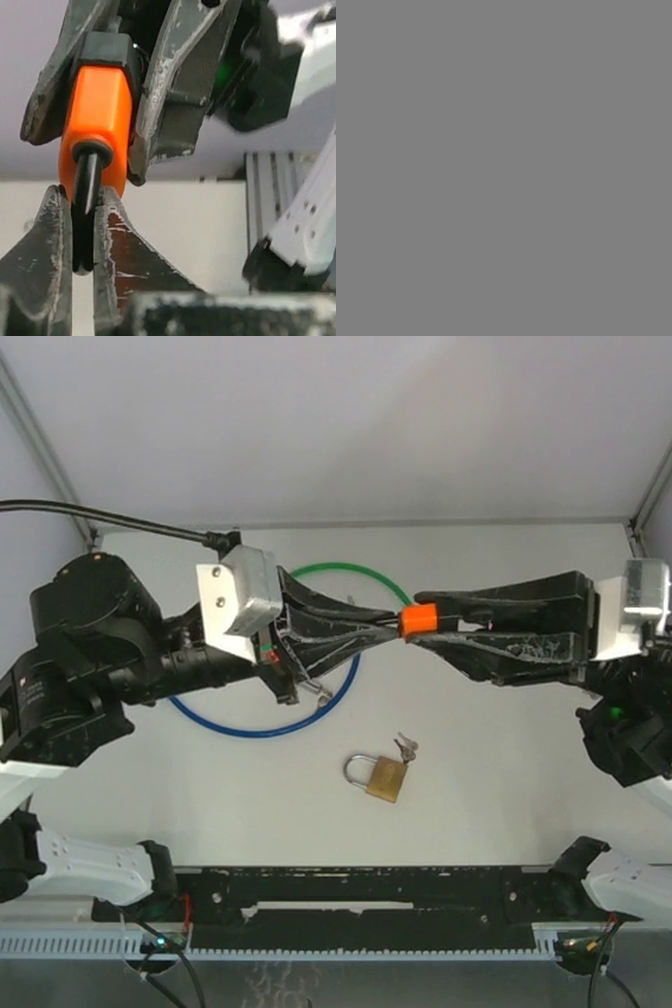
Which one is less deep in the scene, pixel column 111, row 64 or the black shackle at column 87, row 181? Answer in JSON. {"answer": "black shackle at column 87, row 181"}
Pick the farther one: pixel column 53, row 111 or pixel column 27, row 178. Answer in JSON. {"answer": "pixel column 27, row 178"}
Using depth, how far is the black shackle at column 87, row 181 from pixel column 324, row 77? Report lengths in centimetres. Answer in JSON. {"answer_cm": 29.8}
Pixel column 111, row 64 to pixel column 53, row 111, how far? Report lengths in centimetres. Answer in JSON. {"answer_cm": 2.5}
